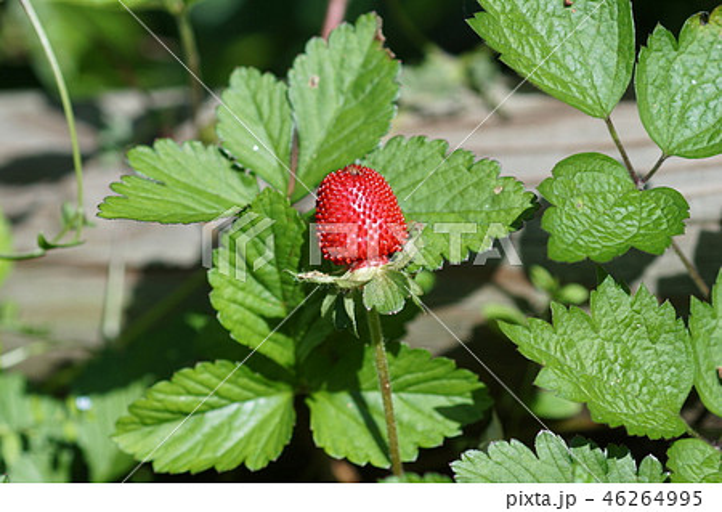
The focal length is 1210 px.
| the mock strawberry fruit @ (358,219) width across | 0.012m |
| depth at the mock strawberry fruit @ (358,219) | 0.147m |
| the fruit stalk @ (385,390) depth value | 0.154m |
